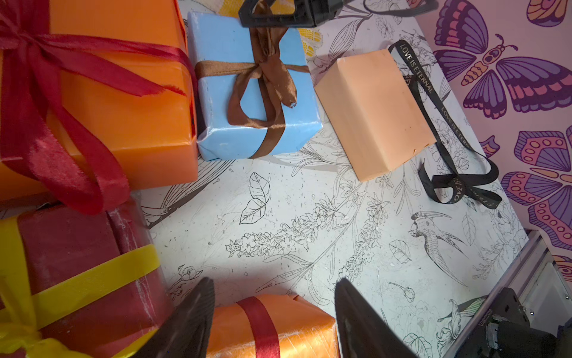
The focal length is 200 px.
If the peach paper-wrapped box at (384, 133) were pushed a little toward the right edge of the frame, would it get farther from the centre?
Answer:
yes
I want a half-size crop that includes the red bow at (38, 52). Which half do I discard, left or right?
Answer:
right
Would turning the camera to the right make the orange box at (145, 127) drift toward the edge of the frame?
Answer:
yes
